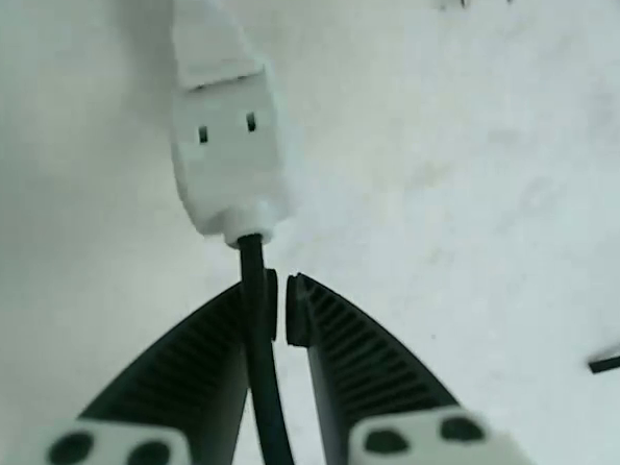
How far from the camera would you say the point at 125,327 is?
0.172m

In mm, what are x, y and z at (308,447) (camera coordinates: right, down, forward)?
(0, 89, 196)

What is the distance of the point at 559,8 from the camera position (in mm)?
139

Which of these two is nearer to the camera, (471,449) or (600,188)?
(471,449)

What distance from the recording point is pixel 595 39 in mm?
143

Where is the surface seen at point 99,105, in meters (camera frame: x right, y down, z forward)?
(-0.064, -0.038, 0.143)

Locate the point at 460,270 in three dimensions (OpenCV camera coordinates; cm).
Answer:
(5.4, 1.4, 17.0)

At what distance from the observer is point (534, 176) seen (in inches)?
6.23

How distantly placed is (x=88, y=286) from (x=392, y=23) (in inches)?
5.20

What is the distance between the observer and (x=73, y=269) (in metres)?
0.162

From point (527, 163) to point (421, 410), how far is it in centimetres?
10.5

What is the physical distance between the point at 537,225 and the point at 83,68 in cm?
15.6

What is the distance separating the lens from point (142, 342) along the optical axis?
0.572ft

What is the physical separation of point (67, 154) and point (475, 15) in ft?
0.432

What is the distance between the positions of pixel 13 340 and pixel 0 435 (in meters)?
0.046

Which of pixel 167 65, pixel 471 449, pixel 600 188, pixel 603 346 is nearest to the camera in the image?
pixel 471 449

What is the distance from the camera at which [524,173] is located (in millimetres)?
158

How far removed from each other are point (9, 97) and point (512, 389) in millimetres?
206

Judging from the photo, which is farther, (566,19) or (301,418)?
(301,418)

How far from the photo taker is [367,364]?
0.097 m

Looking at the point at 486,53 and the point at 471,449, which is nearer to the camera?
the point at 471,449

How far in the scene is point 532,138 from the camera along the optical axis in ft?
0.503

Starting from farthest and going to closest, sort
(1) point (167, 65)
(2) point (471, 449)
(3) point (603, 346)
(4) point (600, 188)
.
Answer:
(3) point (603, 346) > (4) point (600, 188) > (1) point (167, 65) > (2) point (471, 449)
